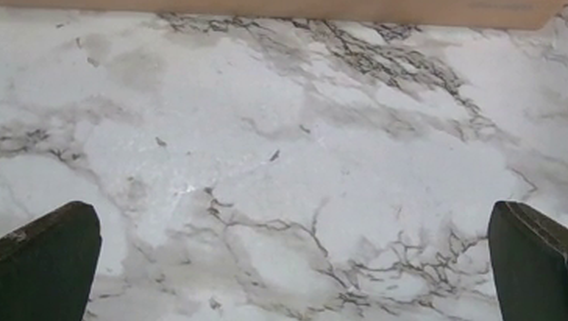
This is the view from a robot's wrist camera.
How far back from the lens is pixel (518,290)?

128 mm

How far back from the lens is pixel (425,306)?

315 mm

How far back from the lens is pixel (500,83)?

334 mm

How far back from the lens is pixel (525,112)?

331 mm

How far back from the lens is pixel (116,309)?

317 mm

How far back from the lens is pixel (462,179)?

325 mm

